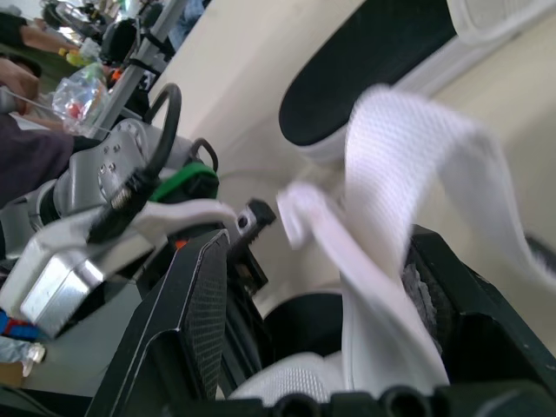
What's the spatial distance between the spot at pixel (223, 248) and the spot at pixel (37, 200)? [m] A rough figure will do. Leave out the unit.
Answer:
0.27
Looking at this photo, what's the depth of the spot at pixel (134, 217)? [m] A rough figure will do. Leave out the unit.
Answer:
0.14
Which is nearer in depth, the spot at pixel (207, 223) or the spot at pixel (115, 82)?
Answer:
spot at pixel (207, 223)
